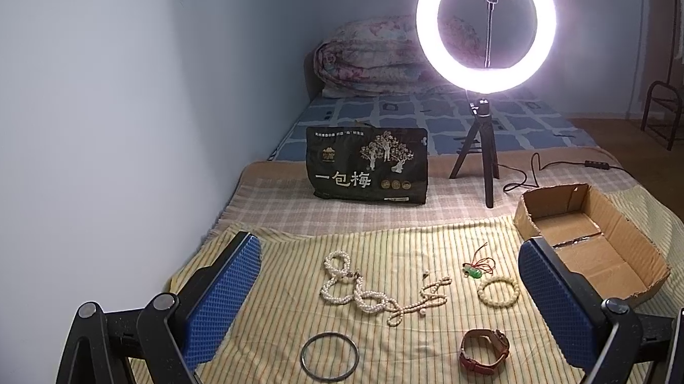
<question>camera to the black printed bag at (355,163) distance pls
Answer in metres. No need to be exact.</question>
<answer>about 0.60 m</answer>
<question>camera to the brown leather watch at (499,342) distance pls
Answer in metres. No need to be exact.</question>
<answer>about 0.30 m</answer>
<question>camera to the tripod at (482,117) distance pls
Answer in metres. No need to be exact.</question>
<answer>about 0.58 m</answer>
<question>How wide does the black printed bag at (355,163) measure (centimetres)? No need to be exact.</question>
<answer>about 14 cm</answer>
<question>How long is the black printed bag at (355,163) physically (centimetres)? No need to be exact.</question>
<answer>about 24 cm</answer>
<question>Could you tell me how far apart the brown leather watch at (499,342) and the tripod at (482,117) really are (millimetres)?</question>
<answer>about 400 mm</answer>
